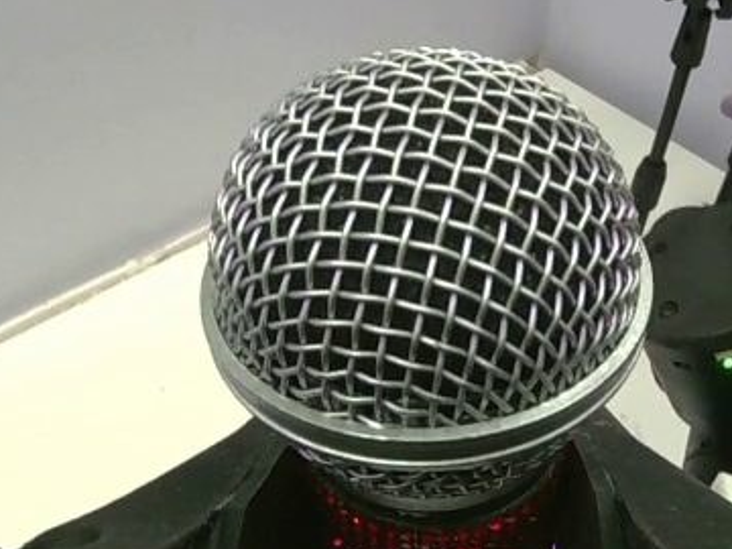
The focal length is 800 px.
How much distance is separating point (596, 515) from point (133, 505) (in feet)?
0.17

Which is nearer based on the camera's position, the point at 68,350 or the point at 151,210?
the point at 68,350

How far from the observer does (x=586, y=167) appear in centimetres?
9.1

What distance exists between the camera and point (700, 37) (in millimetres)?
506

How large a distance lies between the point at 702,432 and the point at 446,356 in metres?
0.21

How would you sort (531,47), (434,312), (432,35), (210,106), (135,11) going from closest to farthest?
(434,312) → (135,11) → (210,106) → (432,35) → (531,47)

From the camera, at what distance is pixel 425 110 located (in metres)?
0.09

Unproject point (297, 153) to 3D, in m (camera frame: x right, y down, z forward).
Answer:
(-0.007, -0.013, 0.091)

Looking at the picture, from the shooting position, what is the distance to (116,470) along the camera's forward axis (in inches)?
22.97

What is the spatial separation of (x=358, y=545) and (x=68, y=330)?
60.6cm

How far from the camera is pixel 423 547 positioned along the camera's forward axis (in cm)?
10.8

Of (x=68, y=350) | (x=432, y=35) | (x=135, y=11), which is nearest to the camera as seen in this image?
(x=135, y=11)

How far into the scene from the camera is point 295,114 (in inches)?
3.71

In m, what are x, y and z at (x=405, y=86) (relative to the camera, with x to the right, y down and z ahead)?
(0.005, -0.021, 0.091)

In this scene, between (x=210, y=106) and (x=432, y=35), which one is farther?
(x=432, y=35)

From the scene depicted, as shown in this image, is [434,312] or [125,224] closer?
[434,312]

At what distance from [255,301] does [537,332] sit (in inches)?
1.25

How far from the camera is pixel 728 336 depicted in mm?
220

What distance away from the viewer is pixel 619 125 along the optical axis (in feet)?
2.88

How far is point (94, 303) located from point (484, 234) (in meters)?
0.65

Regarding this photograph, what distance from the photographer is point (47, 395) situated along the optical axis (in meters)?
0.63

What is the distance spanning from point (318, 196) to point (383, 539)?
0.163 ft

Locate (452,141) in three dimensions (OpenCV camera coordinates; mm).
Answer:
(10, -14, 87)
